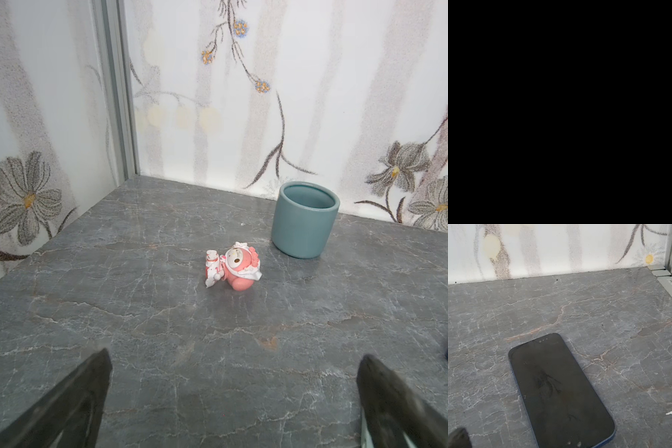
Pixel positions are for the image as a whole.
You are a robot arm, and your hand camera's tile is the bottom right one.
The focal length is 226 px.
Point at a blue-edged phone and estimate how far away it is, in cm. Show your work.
Position in the image: (561, 399)
Opposite edges: (526, 413), (593, 387)
Span in the image = sqrt((593 - 526)^2 + (413 - 387)^2) = 72 px
Real span: about 7.0 cm
Depth = focal length * real span / span in the image = 226 * 7.0 / 72 = 22.0 cm
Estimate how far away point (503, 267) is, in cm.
49.1
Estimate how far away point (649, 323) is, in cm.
33.5
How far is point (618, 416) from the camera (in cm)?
22.3
